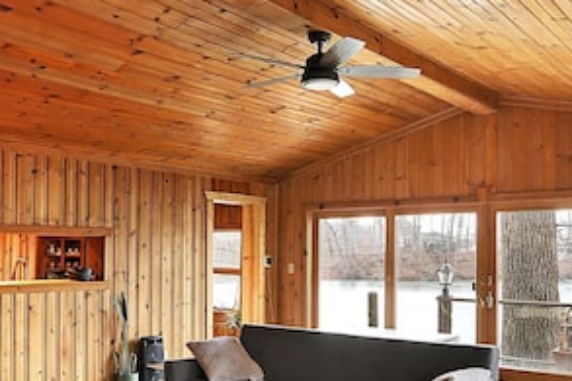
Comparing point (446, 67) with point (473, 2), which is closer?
point (473, 2)

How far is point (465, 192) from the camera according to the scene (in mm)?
7299

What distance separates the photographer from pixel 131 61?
4.91 meters

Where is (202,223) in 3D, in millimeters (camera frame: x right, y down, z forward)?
(-969, 398, 7838)

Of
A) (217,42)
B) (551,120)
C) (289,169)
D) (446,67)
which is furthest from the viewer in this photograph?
(289,169)

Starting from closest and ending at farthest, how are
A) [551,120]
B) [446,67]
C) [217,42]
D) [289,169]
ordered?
[217,42] → [446,67] → [551,120] → [289,169]

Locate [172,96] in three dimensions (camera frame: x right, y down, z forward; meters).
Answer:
(-0.93, -0.77, 5.66)

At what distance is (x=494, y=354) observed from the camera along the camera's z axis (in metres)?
4.20

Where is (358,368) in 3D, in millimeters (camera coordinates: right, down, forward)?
(512, 1255, 4629)

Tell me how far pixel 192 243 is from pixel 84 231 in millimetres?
1416

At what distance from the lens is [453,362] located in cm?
421

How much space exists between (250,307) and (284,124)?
2.89 metres

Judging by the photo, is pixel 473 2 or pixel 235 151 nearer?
pixel 473 2

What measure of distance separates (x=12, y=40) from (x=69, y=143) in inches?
83.2

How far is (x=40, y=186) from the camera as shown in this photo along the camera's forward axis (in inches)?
248

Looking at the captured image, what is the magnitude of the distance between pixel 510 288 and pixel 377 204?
1.84 meters

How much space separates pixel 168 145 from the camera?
6.78 metres

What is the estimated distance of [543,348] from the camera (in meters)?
6.70

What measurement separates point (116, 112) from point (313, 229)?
3496mm

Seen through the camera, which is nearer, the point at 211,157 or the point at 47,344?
the point at 47,344

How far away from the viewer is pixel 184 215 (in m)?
7.64

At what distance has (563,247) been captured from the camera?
264 inches

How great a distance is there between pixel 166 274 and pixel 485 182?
3.62 m
